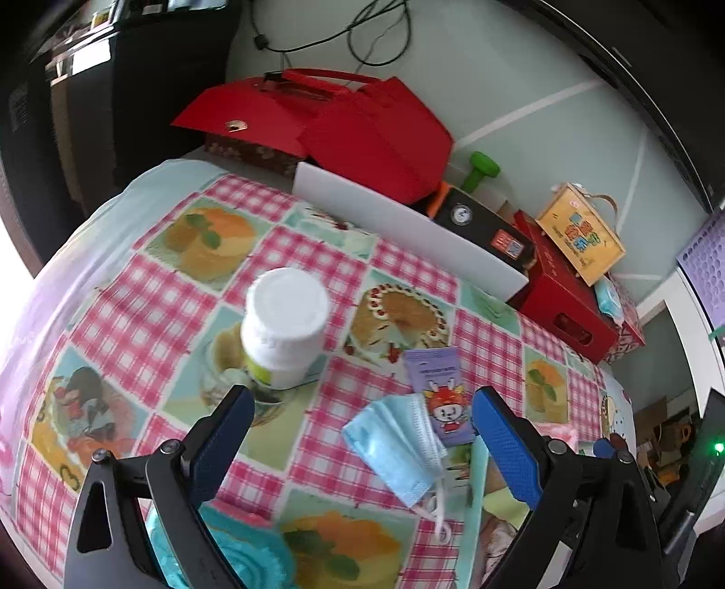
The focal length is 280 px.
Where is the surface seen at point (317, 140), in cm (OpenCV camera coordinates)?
(-6.3, -24.7, 34.3)

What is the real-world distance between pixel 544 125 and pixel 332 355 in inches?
25.49

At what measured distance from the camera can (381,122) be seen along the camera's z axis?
1.099 feet

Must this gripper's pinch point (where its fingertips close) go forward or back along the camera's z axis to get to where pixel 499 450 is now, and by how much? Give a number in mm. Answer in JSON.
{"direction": "back", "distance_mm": 50}

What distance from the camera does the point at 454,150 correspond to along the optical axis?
0.54m

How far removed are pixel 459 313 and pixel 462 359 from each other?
6.3 centimetres

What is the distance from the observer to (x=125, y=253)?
0.22 metres

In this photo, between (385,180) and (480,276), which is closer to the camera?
(385,180)

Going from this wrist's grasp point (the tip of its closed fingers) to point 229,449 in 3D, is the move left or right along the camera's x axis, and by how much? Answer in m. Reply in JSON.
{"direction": "left", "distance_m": 0.045}

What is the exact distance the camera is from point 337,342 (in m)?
0.27

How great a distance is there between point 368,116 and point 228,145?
1.128 ft

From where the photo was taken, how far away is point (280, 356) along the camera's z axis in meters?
0.16

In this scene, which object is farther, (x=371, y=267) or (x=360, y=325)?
(x=371, y=267)

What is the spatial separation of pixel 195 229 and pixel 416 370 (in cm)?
28.8

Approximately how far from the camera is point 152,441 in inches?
6.19

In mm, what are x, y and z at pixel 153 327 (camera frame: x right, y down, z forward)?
(-189, 15, 202)

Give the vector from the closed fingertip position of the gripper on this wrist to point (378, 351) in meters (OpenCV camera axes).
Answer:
(0.018, 0.005, 0.143)

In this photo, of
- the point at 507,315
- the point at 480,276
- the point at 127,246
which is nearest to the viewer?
the point at 127,246

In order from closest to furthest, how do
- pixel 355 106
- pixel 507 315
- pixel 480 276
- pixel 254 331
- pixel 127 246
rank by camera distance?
pixel 254 331 < pixel 127 246 < pixel 355 106 < pixel 507 315 < pixel 480 276

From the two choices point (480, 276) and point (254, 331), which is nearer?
point (254, 331)

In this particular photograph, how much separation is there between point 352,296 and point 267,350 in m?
0.15

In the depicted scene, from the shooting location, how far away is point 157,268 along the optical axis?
0.753 feet

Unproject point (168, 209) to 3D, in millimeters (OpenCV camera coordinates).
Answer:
(-242, -129, 271)

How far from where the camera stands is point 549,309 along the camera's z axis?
1.474 ft

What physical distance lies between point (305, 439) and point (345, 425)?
1.43 inches

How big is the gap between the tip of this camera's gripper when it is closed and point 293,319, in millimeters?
52

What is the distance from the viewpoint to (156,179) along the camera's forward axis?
0.944 ft
